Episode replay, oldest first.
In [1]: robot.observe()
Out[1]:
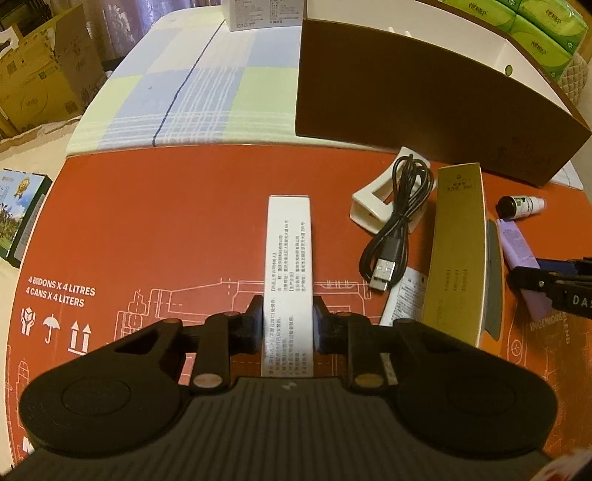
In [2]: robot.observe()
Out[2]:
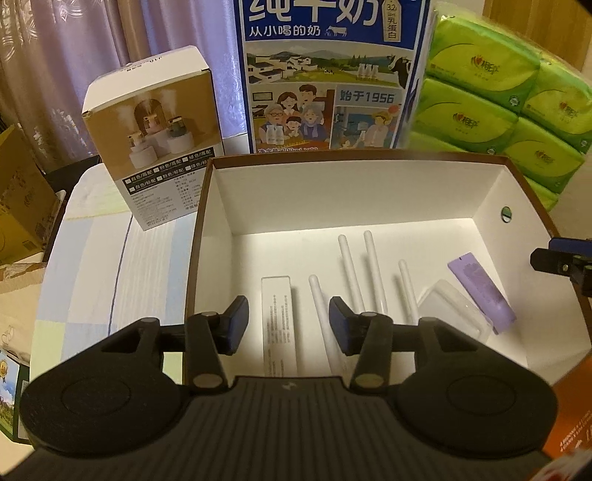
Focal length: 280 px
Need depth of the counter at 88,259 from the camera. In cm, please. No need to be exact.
The depth is 30 centimeters.
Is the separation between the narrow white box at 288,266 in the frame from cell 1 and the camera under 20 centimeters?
yes
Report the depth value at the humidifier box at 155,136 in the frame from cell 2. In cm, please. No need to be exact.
I'd estimate 24 centimeters.
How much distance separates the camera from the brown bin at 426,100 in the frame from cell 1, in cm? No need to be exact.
I'd say 19 centimeters.
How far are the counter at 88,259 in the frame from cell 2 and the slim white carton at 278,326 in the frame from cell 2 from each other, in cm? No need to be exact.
I'd say 28 centimeters.
